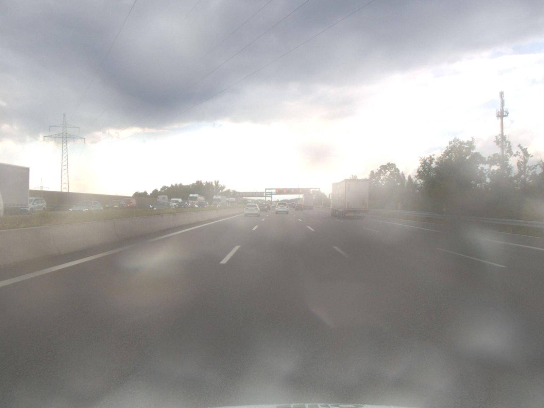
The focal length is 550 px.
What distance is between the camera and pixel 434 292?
30.8 ft

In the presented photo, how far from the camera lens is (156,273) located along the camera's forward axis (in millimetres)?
11881

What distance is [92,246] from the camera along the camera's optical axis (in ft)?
60.7

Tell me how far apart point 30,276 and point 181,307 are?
4.86 meters

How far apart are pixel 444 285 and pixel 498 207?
40.9 m

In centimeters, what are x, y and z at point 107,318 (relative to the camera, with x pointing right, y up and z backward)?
(-220, -146, -743)

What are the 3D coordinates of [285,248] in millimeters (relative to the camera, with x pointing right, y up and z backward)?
(476, -1443, -18777)

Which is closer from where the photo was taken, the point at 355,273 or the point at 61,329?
the point at 61,329

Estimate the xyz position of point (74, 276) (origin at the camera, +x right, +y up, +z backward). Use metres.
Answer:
(-4.02, -1.42, -11.35)

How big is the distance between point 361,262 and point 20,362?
10.1m

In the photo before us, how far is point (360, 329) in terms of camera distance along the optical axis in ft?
21.9

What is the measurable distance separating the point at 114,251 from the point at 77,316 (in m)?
10.2

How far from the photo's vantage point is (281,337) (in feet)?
20.8

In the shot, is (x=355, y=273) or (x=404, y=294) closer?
(x=404, y=294)

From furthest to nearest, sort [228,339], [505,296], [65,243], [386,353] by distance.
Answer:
[65,243], [505,296], [228,339], [386,353]

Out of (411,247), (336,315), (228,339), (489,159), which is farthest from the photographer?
(489,159)

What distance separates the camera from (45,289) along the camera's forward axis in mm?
9691

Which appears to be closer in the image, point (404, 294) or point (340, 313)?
point (340, 313)

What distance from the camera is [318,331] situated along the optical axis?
21.7 ft

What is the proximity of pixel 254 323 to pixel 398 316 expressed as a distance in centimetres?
202

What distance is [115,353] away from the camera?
5627 mm

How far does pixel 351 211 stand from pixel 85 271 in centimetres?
4523

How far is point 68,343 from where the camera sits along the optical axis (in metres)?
6.05
